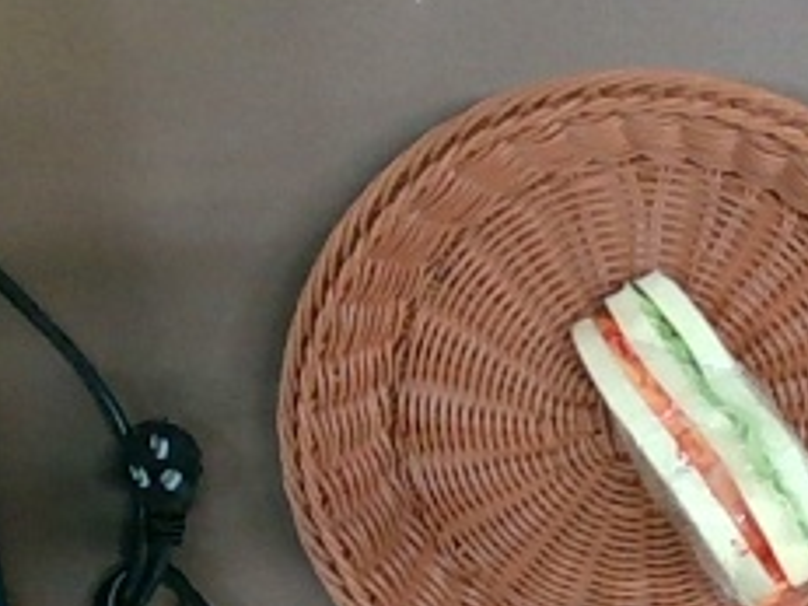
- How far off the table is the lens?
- 58.2 cm
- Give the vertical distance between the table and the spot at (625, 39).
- 0.0 cm
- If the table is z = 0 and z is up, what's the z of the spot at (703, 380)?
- 6.8 cm
